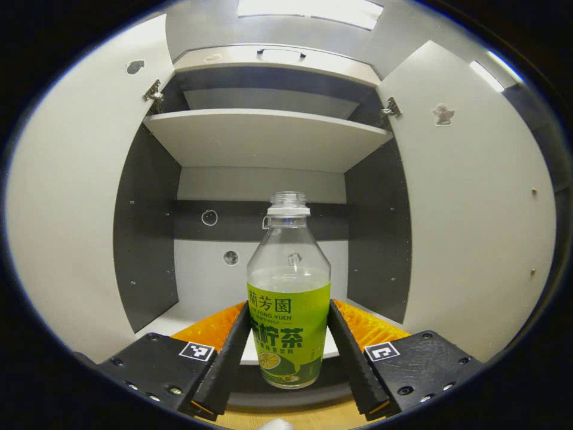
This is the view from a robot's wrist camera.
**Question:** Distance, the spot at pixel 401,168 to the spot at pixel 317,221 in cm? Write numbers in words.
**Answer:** twenty-six centimetres

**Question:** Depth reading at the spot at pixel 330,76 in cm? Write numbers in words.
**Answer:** thirty centimetres

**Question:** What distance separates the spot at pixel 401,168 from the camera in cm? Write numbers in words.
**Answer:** thirty centimetres

